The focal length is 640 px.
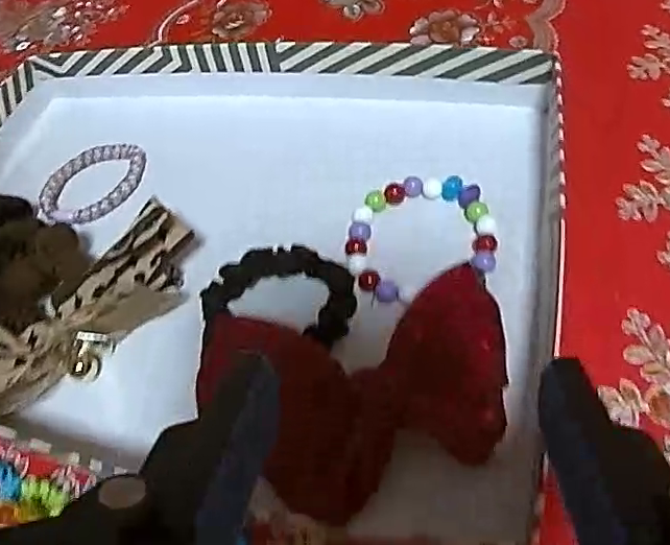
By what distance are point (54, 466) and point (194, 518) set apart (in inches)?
7.78

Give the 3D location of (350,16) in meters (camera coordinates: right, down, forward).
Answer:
(0.008, -0.165, 0.390)

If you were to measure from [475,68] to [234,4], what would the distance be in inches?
8.38

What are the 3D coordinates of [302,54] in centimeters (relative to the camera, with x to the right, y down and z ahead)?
(-1.8, -11.2, 31.9)

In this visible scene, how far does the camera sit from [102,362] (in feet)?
0.871

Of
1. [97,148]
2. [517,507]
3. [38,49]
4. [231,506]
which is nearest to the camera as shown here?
[231,506]

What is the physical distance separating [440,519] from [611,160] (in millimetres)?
186

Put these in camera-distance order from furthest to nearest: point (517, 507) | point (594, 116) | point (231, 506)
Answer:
1. point (594, 116)
2. point (517, 507)
3. point (231, 506)

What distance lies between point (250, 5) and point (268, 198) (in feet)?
0.642

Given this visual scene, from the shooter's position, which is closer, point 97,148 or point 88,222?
point 88,222

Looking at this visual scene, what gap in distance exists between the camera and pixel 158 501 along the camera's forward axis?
0.271 feet

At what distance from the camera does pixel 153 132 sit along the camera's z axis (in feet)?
1.143

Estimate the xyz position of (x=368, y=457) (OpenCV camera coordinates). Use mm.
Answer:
(10, 62, 207)

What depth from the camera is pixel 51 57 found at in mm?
364

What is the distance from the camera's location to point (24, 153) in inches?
14.39

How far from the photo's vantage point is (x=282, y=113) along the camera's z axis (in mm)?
336

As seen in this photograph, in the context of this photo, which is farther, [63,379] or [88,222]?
[88,222]

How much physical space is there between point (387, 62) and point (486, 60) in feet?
0.165

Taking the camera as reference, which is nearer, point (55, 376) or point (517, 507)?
point (517, 507)

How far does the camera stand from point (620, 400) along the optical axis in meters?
0.216

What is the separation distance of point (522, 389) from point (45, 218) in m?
0.257

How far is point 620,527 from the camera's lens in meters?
0.074

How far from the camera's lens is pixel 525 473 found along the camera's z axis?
204mm
